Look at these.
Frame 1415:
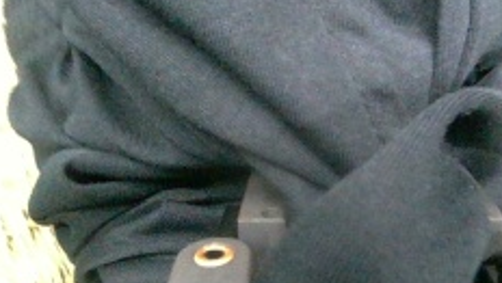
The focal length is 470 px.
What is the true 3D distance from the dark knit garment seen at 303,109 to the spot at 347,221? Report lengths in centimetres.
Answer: 2.3 cm
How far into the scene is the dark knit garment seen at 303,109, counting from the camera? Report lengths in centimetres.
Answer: 8.2 cm
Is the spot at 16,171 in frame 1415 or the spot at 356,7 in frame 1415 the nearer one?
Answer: the spot at 356,7 in frame 1415
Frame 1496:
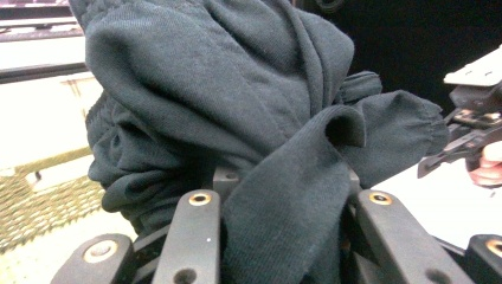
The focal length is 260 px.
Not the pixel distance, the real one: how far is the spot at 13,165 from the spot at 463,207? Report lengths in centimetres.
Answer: 65.8 cm
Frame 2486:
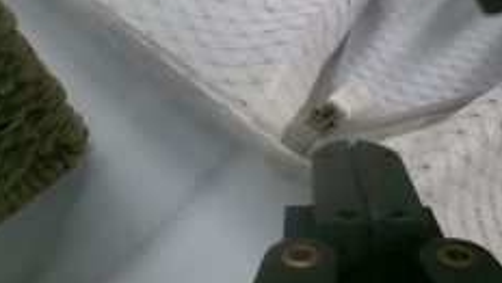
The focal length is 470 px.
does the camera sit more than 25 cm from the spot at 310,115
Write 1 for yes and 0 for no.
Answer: 0
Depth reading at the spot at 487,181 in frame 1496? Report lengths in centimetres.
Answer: 31.0 cm
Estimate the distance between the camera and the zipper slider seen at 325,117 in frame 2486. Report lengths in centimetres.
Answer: 13.6 cm
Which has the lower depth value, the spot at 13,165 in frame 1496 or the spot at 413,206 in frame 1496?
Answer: the spot at 13,165 in frame 1496
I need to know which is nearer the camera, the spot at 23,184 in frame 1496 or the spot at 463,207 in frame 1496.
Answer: the spot at 23,184 in frame 1496
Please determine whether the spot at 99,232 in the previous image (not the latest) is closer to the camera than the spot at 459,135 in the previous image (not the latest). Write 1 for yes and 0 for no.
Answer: 0
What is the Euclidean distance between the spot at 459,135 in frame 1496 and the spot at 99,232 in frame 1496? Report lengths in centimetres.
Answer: 48.5 cm
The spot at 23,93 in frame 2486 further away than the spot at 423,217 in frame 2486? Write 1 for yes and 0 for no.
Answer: 1
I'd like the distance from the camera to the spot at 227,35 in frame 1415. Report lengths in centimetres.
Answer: 8.1 cm
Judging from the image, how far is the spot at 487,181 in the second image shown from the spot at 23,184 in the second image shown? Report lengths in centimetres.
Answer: 58.2 cm
